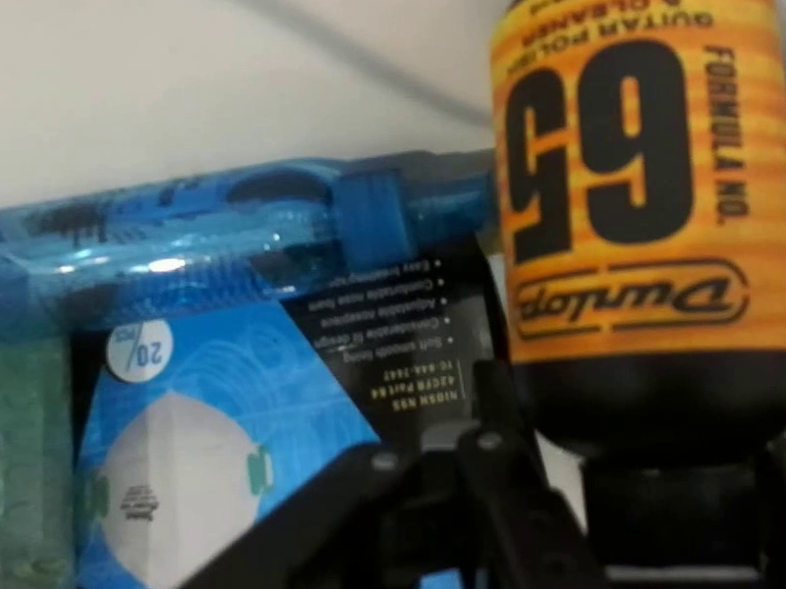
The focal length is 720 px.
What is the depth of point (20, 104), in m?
0.136
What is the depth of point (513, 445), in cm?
12.5
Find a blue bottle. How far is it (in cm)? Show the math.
Location: (196, 243)
Opposite edges: (217, 173), (240, 304)
Size in pixels = sqrt((240 - 217)^2 + (304 - 173)^2) = 133 px
Actual size ≈ 3.1 cm
Distance = focal length * actual size / size in pixels = 720 * 3.1 / 133 = 16.8 cm
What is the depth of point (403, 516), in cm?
11.5
